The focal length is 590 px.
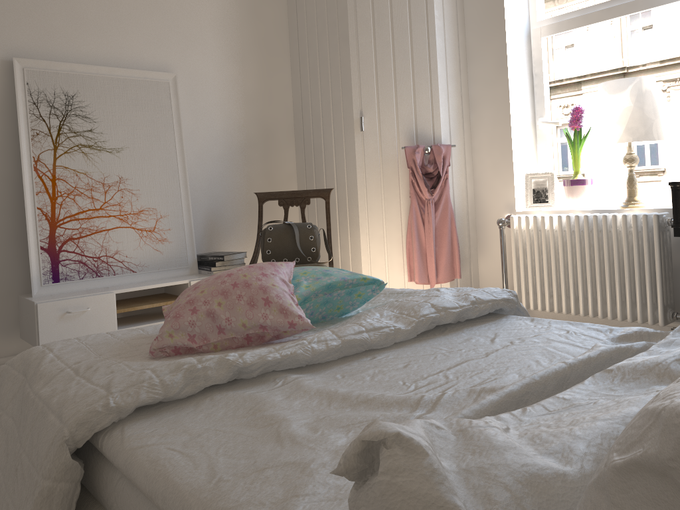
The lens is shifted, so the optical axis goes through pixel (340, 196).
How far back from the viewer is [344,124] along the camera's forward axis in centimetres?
359

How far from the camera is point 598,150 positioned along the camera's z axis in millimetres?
3306

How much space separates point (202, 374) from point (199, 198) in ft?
8.29

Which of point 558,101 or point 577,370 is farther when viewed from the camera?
point 558,101

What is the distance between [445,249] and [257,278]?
7.17 ft

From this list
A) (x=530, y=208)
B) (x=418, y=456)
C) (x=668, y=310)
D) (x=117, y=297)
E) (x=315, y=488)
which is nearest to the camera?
(x=418, y=456)

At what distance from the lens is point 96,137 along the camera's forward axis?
10.1ft

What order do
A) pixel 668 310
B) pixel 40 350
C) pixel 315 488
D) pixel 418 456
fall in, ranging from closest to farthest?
pixel 418 456, pixel 315 488, pixel 40 350, pixel 668 310

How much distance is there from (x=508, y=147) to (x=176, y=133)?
1937 mm

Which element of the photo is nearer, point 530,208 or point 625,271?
point 625,271

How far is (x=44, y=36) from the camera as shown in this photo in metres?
2.99

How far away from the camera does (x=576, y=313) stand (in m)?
3.02

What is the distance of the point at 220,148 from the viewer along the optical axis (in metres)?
3.61

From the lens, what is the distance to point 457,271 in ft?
11.3

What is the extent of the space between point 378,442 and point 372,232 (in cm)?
300

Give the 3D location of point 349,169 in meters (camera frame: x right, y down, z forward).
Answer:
(0.06, -0.16, 3.57)

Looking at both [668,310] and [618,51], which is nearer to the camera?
[668,310]

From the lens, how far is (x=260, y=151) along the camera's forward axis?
380 cm

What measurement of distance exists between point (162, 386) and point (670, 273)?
2.56 m

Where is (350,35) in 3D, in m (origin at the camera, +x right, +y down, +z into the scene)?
(0.06, -0.96, 3.52)

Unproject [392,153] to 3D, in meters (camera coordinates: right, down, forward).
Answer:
(0.31, -0.25, 3.50)

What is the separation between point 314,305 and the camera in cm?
156

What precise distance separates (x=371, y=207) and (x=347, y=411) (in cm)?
257
